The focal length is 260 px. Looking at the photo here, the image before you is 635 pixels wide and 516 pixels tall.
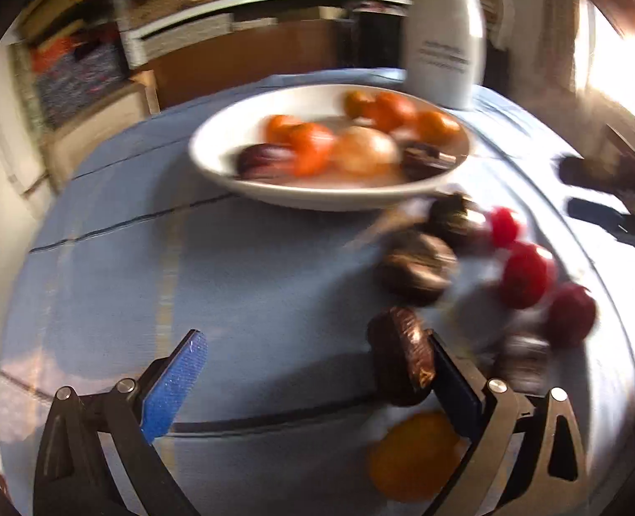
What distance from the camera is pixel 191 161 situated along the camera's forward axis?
9.54 inches

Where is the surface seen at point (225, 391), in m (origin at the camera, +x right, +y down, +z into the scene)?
(-0.044, 0.064, 0.106)

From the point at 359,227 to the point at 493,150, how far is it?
234mm

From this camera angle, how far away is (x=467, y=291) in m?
0.13

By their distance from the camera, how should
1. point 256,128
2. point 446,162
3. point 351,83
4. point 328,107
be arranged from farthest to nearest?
point 351,83
point 328,107
point 256,128
point 446,162

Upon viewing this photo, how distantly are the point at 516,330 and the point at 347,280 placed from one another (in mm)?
109

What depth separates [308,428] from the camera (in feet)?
0.31

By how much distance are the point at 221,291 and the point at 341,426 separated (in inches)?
3.85

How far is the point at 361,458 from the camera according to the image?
0.08 metres

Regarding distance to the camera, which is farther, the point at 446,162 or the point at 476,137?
the point at 476,137

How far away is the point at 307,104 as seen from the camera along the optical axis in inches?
11.07

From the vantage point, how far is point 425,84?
0.32m

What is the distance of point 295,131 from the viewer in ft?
0.53

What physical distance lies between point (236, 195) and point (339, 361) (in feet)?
0.49

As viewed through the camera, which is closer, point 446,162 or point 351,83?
point 446,162

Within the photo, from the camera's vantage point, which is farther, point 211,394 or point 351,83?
point 351,83

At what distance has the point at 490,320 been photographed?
0.12 meters

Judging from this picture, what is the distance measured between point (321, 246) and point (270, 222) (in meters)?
0.04

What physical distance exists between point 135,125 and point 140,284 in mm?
471

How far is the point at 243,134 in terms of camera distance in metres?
0.24

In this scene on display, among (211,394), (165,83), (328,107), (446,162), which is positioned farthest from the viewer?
(165,83)

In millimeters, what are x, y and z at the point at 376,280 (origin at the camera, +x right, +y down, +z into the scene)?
(33, 12, 140)

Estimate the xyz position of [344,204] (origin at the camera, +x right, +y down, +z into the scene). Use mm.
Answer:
(15, -30, 140)
